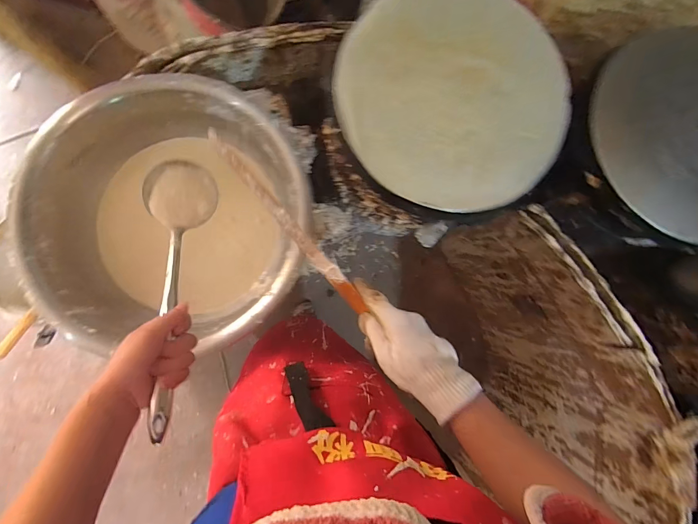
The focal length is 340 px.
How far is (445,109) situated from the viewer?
0.550 m

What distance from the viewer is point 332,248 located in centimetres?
143.6

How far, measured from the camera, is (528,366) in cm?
113.8

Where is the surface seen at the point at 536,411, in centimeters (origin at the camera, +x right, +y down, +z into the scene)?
(57.4, 45.6, 110.3)

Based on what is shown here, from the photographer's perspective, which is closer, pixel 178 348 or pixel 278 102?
pixel 178 348

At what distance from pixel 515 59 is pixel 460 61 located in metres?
0.093

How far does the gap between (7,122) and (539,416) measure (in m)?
2.206

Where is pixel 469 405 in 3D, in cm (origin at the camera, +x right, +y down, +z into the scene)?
(11.7, 13.9, 34.7)

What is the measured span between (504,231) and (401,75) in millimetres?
494

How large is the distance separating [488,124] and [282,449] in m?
0.550

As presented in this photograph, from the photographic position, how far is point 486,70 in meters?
0.558

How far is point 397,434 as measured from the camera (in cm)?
39.8

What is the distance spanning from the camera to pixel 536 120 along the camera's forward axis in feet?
1.874

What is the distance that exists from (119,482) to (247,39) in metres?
1.467

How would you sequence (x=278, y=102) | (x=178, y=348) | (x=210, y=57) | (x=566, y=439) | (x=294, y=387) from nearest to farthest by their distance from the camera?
(x=178, y=348) → (x=294, y=387) → (x=210, y=57) → (x=278, y=102) → (x=566, y=439)

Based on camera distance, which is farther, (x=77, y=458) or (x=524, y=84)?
(x=524, y=84)

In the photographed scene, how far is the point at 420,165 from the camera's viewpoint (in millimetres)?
542

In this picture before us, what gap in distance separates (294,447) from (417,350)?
0.512 feet

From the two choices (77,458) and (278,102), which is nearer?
(77,458)

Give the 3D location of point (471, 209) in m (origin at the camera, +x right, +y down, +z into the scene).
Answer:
(0.196, -0.085, 0.554)

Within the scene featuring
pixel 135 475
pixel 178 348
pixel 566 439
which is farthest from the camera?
pixel 135 475

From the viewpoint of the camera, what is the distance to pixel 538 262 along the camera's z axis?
795mm

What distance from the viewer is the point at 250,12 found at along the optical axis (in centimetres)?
108.8
